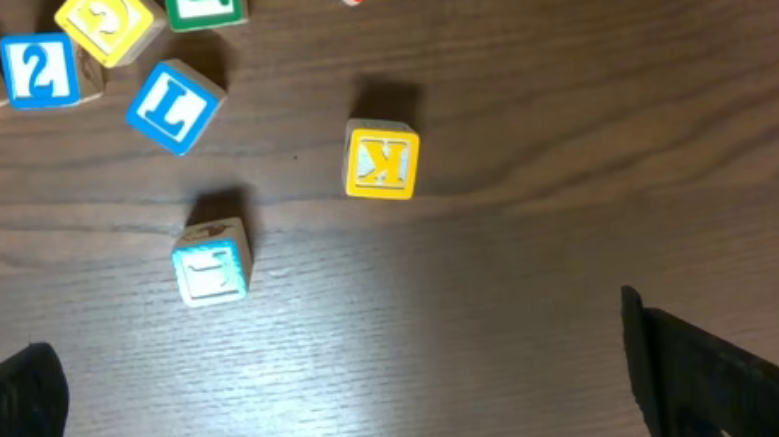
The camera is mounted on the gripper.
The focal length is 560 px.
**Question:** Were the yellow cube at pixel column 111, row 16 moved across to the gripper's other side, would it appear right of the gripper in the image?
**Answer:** yes

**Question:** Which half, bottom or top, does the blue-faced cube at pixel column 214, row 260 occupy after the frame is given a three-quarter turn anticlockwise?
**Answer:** top

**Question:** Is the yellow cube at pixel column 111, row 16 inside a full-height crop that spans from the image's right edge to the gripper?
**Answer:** no

